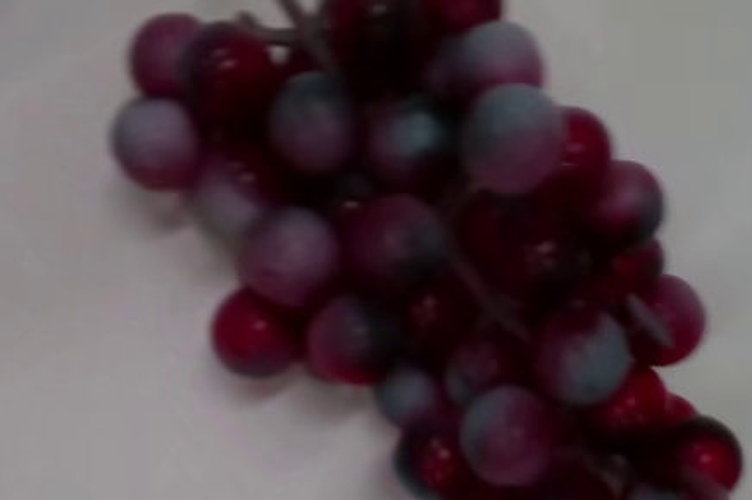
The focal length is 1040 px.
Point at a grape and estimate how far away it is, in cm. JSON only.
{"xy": [154, 137], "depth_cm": 19.4}
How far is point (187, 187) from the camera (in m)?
0.200
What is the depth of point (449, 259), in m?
0.205
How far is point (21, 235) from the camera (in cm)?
21.3
